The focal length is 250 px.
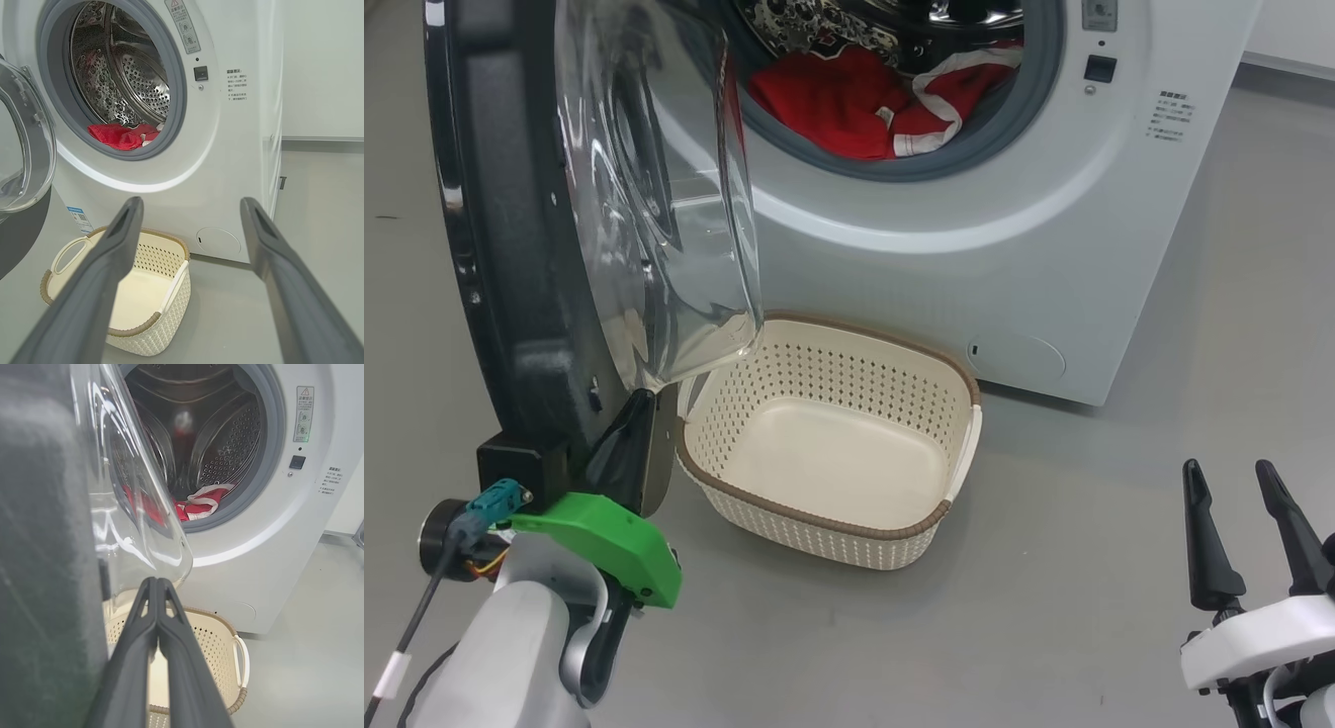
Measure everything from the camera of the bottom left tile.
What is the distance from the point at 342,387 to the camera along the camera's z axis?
0.339 metres

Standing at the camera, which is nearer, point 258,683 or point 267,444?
point 267,444

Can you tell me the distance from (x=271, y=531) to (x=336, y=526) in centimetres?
80.5

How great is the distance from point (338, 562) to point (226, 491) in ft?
2.545

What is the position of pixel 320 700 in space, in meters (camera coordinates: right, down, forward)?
(0.292, 0.328, 0.546)

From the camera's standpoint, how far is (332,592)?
872mm

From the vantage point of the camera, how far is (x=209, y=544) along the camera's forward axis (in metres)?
0.496

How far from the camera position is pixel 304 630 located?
0.709 meters

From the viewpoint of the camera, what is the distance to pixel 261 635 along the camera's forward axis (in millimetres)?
663

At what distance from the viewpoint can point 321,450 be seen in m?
0.392

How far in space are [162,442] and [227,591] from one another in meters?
0.424

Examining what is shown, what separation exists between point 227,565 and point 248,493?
14.8cm

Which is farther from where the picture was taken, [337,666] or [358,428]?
[337,666]

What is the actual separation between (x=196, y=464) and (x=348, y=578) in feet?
2.338

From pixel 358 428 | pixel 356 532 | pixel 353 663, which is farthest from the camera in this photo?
pixel 356 532

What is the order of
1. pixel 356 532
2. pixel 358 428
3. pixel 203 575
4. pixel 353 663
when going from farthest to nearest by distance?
pixel 356 532 > pixel 353 663 > pixel 203 575 > pixel 358 428

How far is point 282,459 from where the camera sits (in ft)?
1.340

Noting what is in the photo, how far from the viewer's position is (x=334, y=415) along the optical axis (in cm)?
36.0

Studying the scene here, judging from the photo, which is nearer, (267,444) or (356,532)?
(267,444)

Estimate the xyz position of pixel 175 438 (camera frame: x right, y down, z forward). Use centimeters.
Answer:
(-1.8, -28.6, 65.4)

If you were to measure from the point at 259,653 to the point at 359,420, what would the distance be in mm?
512

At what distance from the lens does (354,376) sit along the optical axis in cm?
33.2

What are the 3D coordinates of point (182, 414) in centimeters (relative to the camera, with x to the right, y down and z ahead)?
(0.1, -32.5, 60.8)
